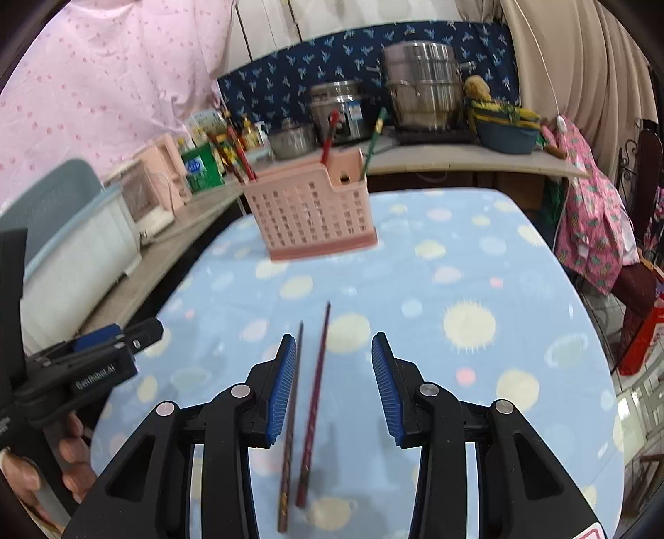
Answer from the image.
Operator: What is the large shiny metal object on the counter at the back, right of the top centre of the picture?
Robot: A stacked steamer pot
Operator: Need the farther of the pink slotted utensil holder seen at (x=311, y=216) and the surface at (x=498, y=127) from the camera.
Robot: surface at (x=498, y=127)
Operator: Between the pink slotted utensil holder seen at (x=311, y=216) and the surface at (x=534, y=242), what's the distance in centimetres?
Robot: 35.9
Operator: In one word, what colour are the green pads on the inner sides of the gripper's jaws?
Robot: Blue
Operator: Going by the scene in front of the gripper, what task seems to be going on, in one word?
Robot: Tidying
